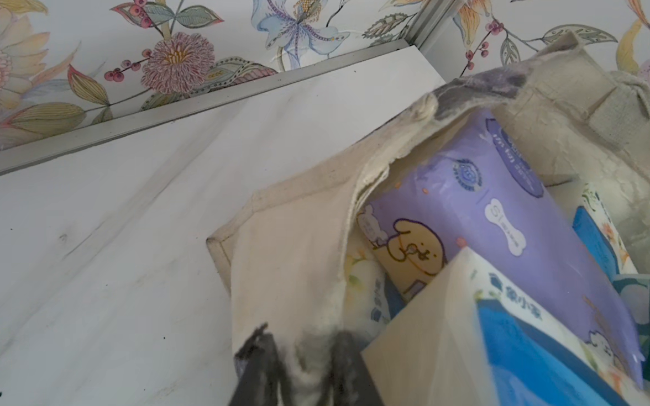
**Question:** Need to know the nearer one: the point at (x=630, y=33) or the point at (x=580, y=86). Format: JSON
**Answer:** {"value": "point at (x=580, y=86)"}

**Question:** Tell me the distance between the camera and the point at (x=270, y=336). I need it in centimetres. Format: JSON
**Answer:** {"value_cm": 9.9}

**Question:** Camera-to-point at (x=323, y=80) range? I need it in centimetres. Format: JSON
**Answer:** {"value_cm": 52.8}

